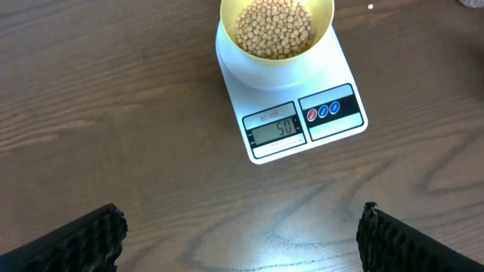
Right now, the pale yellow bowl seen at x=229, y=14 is 25.1 centimeters from the gripper tips.
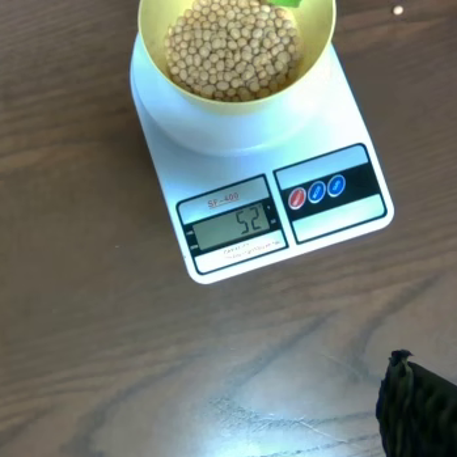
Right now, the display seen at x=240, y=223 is 21.8 centimeters from the gripper tips.
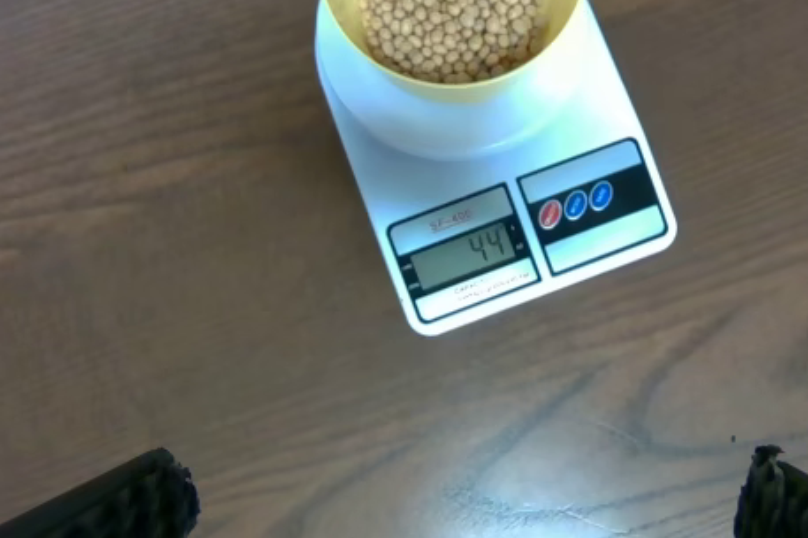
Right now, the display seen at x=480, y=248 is 21.5 centimeters from the gripper tips.
